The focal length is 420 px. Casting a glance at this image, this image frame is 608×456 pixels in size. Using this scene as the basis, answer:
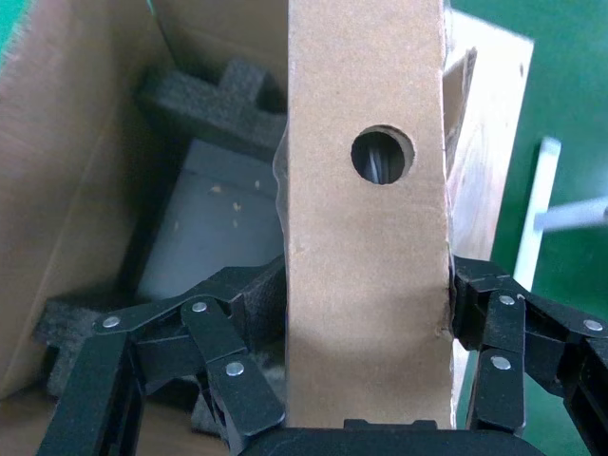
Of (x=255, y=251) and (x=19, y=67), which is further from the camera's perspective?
(x=255, y=251)

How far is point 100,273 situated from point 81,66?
9.23 inches

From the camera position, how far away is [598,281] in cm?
123.5

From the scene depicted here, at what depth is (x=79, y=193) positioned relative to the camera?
0.411 metres

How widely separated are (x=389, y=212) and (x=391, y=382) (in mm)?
53

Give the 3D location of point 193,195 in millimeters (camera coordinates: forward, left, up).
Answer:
(533, 136, 41)

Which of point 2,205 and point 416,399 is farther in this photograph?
point 2,205

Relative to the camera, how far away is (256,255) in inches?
21.22

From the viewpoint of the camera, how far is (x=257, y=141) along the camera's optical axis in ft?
1.528

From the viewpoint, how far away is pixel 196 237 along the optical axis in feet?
1.744

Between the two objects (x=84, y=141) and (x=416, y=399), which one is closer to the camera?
(x=416, y=399)

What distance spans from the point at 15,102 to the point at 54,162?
7.0 cm

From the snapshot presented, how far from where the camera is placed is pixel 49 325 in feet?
1.363

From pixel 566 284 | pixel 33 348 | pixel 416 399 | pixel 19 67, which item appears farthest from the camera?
pixel 566 284

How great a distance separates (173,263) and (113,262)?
6.6cm

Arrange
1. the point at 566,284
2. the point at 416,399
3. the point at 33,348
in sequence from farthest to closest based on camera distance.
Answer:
the point at 566,284
the point at 33,348
the point at 416,399

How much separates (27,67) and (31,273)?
6.87 inches

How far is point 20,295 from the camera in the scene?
0.375 metres

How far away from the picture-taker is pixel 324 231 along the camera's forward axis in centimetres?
12.8

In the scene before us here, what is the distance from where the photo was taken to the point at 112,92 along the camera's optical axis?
0.413 meters

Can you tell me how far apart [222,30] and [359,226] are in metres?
0.394

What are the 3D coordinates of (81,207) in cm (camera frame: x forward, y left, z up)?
(42.3, 21.4, 2.0)

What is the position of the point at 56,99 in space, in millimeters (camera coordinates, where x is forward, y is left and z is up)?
(340, 190, 100)
